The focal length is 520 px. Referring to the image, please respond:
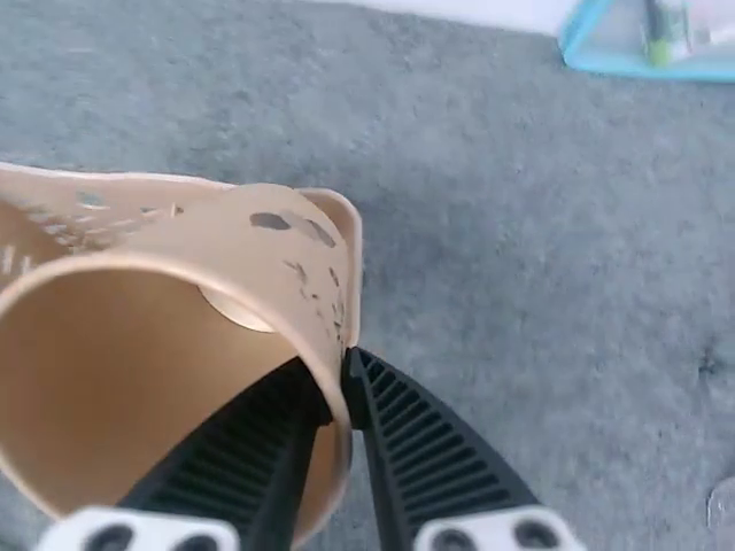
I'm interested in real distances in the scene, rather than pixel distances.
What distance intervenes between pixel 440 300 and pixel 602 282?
0.128 m

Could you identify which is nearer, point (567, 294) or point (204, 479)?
point (204, 479)

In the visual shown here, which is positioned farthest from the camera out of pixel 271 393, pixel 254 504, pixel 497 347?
pixel 497 347

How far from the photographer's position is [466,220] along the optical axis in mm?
386

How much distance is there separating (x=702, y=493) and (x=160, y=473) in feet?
1.331

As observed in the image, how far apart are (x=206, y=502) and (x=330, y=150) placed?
0.326 metres

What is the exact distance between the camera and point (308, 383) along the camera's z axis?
0.119 meters

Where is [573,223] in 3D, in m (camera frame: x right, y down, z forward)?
(0.161, -0.036, 0.401)

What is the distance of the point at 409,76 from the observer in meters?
0.413

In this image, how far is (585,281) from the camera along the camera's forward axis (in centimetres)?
38.8

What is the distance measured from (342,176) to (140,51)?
0.172 m

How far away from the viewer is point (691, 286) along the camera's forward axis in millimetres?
404

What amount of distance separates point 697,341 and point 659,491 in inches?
4.51

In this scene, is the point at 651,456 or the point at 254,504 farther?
the point at 651,456

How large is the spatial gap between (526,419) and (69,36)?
1.374 ft

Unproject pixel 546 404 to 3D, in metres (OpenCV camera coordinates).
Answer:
(0.125, 0.092, 0.358)

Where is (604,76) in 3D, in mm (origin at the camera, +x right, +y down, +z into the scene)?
(204, -164, 443)

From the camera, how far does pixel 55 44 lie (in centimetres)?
37.1

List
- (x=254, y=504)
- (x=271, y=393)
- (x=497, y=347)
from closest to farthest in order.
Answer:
(x=254, y=504)
(x=271, y=393)
(x=497, y=347)

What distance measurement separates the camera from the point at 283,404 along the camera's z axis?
0.361ft

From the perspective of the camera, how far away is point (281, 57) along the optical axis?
1.306 ft

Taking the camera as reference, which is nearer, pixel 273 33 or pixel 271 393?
pixel 271 393

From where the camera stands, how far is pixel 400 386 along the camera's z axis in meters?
0.113
